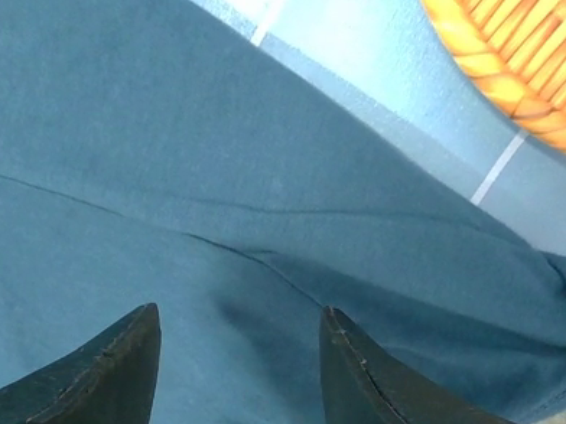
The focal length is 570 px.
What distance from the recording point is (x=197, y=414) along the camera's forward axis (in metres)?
0.199

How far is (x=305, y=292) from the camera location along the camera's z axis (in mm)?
182

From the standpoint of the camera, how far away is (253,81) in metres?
0.169

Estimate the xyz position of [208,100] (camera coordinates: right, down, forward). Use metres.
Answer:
(-0.022, -0.033, 0.170)

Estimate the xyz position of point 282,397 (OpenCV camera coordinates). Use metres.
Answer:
(0.000, 0.064, 0.192)

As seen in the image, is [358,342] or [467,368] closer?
[358,342]

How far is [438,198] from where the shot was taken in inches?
6.78

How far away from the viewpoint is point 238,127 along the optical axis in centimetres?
17.1

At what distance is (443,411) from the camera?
0.080 m

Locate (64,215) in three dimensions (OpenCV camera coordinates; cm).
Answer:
(-7.2, 0.1, 18.2)

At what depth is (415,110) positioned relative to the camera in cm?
17.2

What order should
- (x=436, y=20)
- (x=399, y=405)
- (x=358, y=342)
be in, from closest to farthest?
(x=399, y=405), (x=358, y=342), (x=436, y=20)

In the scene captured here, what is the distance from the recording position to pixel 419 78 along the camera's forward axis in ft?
0.558

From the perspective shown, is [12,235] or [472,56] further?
[12,235]

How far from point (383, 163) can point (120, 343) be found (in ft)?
0.315

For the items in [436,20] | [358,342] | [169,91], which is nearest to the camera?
[358,342]

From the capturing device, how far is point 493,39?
0.491ft

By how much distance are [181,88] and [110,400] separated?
0.327 ft

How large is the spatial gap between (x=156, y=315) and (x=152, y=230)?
46 millimetres

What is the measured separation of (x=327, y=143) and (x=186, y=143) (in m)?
0.042

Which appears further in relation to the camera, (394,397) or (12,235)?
(12,235)

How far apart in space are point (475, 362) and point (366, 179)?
0.066 meters

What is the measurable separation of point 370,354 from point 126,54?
4.47 inches
